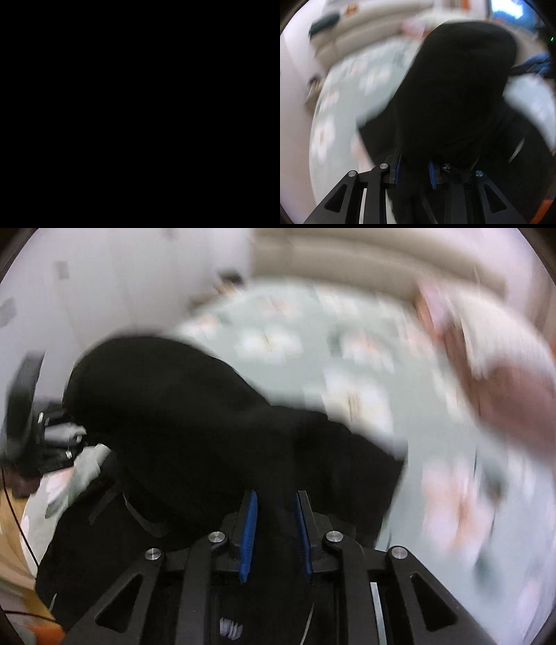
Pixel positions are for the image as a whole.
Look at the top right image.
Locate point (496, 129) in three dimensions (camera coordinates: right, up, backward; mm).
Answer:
(195, -28, -205)

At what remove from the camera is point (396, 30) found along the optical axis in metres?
1.088

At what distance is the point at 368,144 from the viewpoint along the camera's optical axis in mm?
256

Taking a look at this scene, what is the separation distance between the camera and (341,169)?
221 mm

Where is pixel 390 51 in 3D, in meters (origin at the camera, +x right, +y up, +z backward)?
(-0.208, 0.528, -0.717)

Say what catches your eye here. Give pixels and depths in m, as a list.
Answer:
- pale green floral bedsheet [349,96]: 0.418 m

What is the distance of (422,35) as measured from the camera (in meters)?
0.877

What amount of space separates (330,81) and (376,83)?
0.596 metres

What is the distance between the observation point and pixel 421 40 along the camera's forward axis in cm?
83.5

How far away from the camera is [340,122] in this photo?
329 millimetres

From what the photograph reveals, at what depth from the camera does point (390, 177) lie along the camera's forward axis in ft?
0.226

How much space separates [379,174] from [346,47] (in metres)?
1.508

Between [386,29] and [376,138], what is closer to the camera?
[376,138]

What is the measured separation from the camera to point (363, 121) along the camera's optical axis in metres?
0.311

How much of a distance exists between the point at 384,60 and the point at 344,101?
38.4cm

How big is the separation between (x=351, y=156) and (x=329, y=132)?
17.4 centimetres

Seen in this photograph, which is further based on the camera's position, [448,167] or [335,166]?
[335,166]
